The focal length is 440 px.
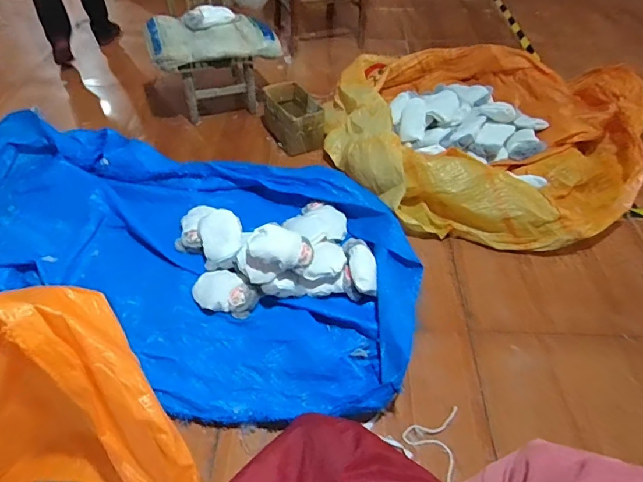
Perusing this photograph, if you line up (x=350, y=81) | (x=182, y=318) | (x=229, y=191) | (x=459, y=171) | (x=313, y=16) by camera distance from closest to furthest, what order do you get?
(x=182, y=318), (x=459, y=171), (x=229, y=191), (x=350, y=81), (x=313, y=16)

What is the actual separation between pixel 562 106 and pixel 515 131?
0.26 metres

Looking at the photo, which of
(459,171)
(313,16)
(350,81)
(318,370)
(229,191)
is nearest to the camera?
(318,370)

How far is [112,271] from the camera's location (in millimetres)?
1223

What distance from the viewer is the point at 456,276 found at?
1265mm

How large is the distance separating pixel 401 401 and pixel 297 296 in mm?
369

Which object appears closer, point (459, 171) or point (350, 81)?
point (459, 171)

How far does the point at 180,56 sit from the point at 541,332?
53.97 inches

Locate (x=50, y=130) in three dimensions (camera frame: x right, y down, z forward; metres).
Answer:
(-0.911, -0.371, 1.478)

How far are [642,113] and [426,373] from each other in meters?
1.24

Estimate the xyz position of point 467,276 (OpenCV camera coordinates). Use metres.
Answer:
(0.418, 0.103, 1.257)

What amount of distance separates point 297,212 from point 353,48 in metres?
1.17

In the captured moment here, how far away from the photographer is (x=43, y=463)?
81.7 cm

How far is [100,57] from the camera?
2.18 m

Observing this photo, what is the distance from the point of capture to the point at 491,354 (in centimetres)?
107.4

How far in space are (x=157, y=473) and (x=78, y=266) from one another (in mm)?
754

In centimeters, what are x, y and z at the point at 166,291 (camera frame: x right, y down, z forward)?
(-42.2, 13.8, 119.1)

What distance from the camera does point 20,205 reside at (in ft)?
4.54

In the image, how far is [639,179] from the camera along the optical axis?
4.512ft

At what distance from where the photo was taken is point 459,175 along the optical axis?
1.29m

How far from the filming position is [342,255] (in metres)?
1.18

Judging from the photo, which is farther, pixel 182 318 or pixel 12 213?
pixel 12 213

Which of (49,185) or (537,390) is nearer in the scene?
(537,390)
